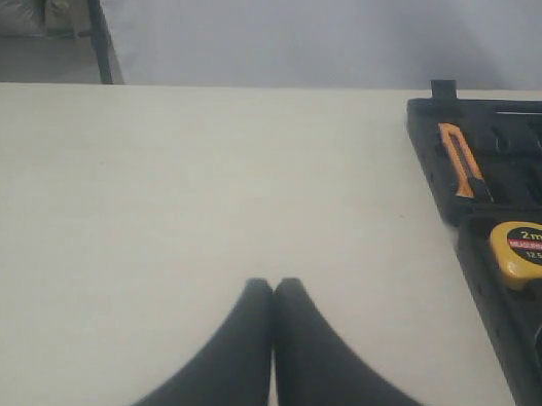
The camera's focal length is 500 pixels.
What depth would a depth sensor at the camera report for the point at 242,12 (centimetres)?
73.3
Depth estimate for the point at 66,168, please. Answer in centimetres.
49.0
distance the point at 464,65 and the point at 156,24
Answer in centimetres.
45.3
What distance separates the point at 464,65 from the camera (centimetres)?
71.4
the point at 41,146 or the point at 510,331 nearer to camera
point at 510,331
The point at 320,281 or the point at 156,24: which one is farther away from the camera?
point at 156,24
